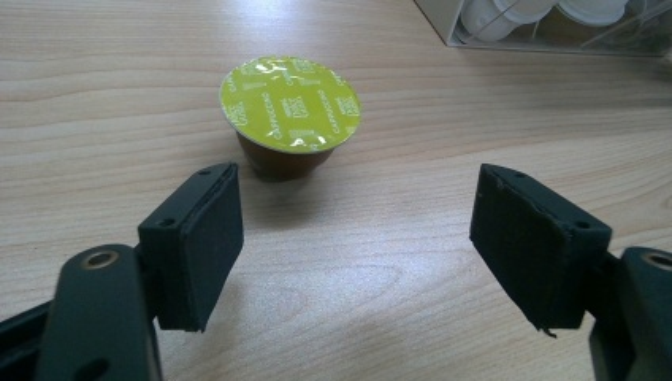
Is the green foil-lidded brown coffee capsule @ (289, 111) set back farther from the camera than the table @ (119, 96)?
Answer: No.
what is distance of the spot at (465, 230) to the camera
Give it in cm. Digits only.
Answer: 15.9
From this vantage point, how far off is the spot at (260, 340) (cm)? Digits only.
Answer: 11.4
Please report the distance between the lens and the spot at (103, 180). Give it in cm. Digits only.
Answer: 13.4
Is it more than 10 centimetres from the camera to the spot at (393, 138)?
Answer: Yes.
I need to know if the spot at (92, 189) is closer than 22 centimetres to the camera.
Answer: Yes.
